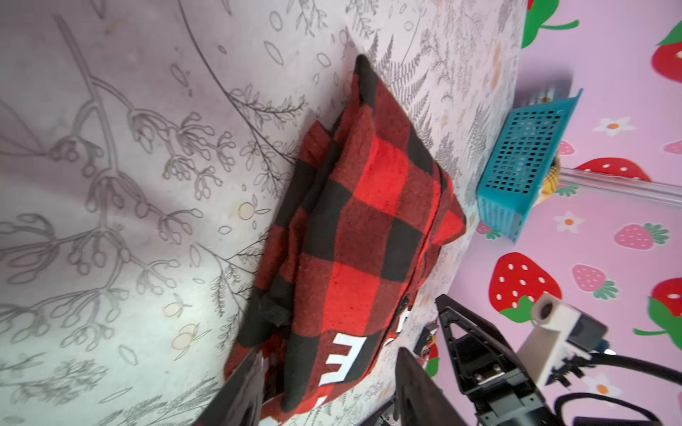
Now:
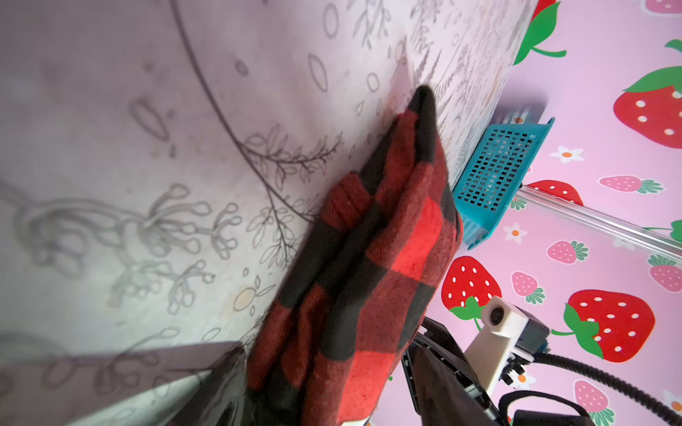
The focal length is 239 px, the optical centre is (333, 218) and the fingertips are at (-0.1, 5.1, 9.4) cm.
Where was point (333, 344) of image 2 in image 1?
[311, 245]
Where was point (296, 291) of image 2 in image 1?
[286, 214]
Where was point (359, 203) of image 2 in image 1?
[322, 143]
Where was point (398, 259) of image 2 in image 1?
[362, 186]
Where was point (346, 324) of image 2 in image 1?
[318, 230]
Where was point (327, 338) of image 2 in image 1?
[306, 240]
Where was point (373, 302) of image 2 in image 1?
[349, 228]
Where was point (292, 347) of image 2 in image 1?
[286, 257]
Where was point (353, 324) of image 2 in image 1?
[330, 239]
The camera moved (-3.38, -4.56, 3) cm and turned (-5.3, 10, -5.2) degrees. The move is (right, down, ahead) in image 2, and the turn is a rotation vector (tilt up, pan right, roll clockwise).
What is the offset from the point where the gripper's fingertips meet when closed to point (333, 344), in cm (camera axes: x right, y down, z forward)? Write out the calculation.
Same point in image 1: (311, 245)
Lens distortion: small
Corrected for the turn = (311, 245) rotated by (5.3, -10, 5.2) degrees = (267, 219)
Shift in y = 219 − 344 = -125 px
Pixels from centre = 219 − 218 = 1 px
Depth = (focal length × move down − pixels from centre × move ahead) ÷ shift = (239 × (-4.56) − 1 × 3) ÷ (-125) = (-1089.84 − 3) ÷ (-125) = -1092.84 ÷ (-125) = 8.7 cm
Right of the camera ≈ 0.0 cm
Down from the camera ≈ 4.3 cm
From the fingertips = (right, down, depth) − fingertips = (0.0, 4.3, 8.7) − (-0.1, 5.1, 9.4) = (0.1, -0.8, -0.7) cm
Would closing now pinch that exact spot? yes
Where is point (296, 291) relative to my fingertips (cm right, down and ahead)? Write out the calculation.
Same point in image 1: (286, 214)
Lens distortion: small
Corrected for the turn = (286, 214) rotated by (5.3, -10, 5.2) degrees = (242, 184)
Shift in y = 184 − 291 = -107 px
Pixels from centre = 184 − 218 = -34 px
Depth = (focal length × move down − pixels from centre × move ahead) ÷ shift = (239 × (-4.56) − (-34) × 3) ÷ (-107) = (-1089.84 − (-102)) ÷ (-107) = -987.84 ÷ (-107) = 9.2 cm
Right of the camera = (x − centre x) × depth ÷ focal length = (296 − 333) × 9.2 ÷ 239 = -1.4 cm
Down from the camera = (y − centre y) × depth ÷ focal length = (291 − 218) × 9.2 ÷ 239 = 2.8 cm
From the fingertips = (right, down, depth) − fingertips = (-1.4, 2.8, 9.2) − (-0.1, 5.1, 9.4) = (-1.3, -2.3, -0.2) cm
Would closing now pinch that exact spot? no
